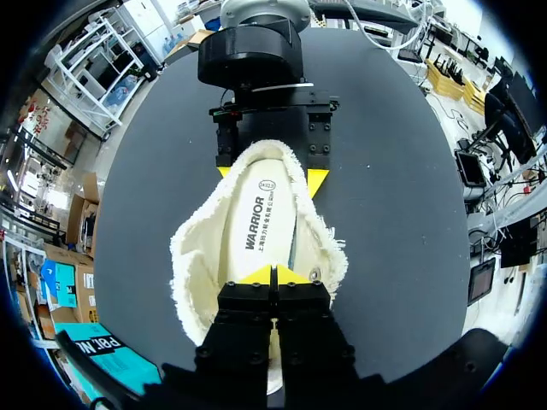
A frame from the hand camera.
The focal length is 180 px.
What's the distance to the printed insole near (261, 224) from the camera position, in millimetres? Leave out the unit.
156
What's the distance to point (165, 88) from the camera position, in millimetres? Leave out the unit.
353
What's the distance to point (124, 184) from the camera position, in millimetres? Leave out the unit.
264
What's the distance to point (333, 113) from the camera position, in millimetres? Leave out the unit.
220
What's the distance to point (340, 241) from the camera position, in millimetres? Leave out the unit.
171
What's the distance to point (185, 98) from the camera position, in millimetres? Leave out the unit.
302
